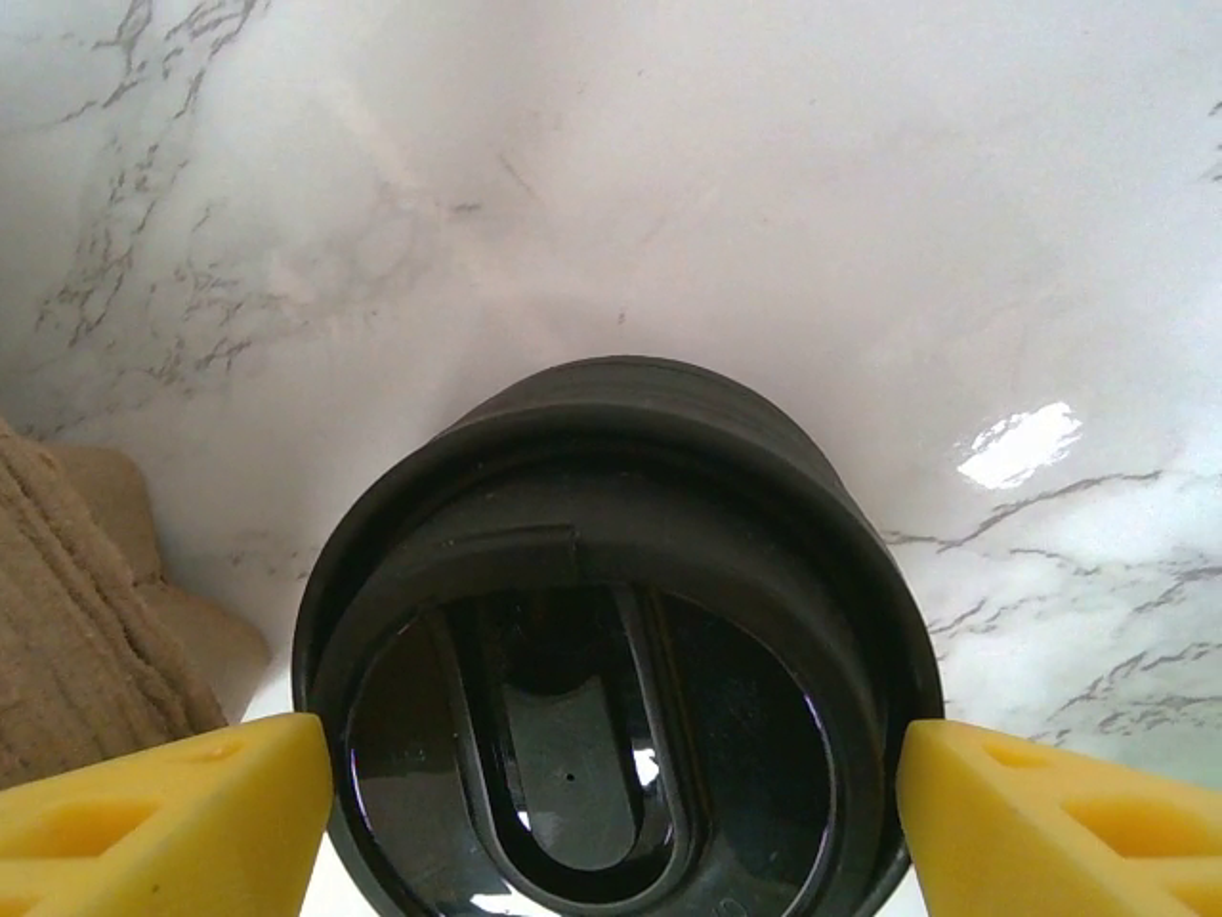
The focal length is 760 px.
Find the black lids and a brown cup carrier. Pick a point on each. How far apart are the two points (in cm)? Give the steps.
Black lids: at (611, 501), depth ≈ 8.9 cm
Brown cup carrier: at (77, 574), depth ≈ 10.8 cm
Difference in the image plane ≈ 7.8 cm
Depth difference = 10.8 − 8.9 = 1.9 cm
Total distance = √(difference in the image plane² + depth difference²) = √(7.8² + 1.9²) = 8.0 cm
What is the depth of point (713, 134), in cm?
12.5
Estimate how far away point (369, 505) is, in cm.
10.2
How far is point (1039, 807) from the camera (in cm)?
6.8
